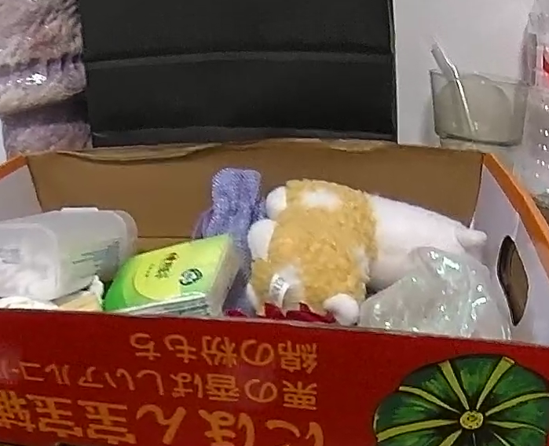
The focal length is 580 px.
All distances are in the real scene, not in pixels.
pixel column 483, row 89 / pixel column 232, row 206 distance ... 292 millimetres
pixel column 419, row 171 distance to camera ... 370 millimetres
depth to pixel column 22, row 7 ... 474 millimetres
